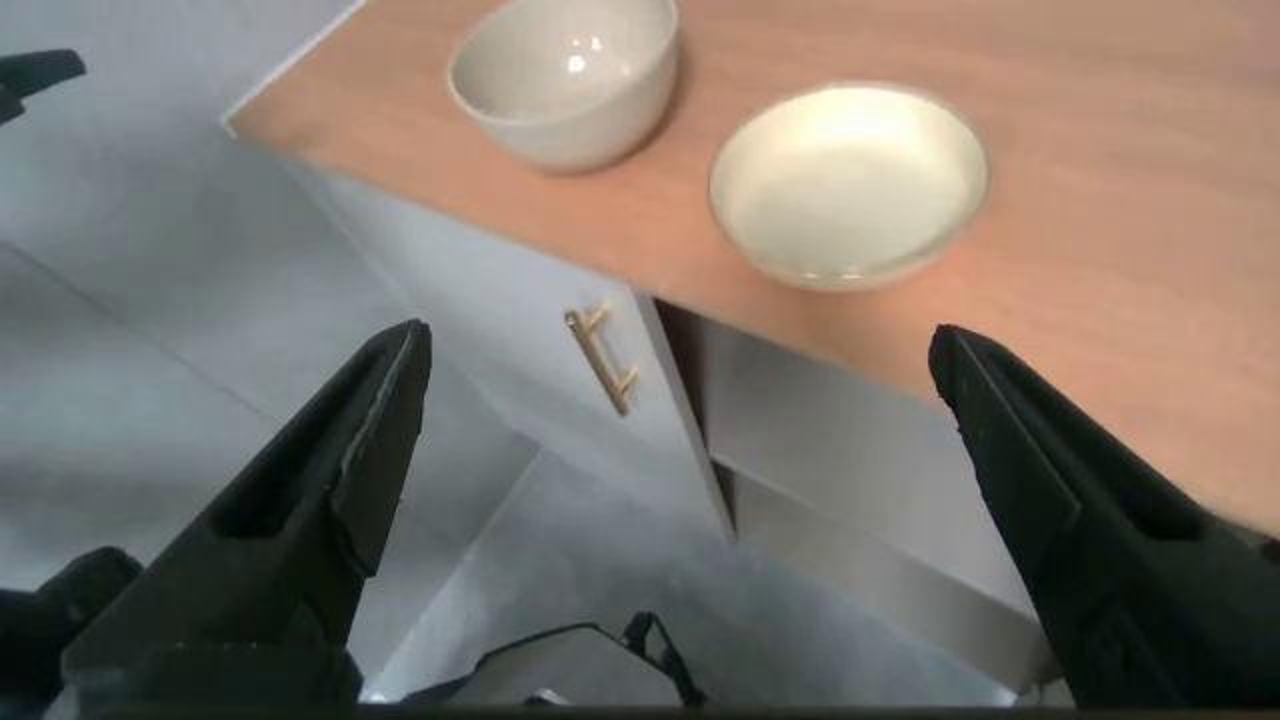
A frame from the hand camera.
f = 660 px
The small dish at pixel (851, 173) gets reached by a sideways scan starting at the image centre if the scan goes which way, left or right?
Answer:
right
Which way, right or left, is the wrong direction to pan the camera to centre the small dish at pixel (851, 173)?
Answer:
left
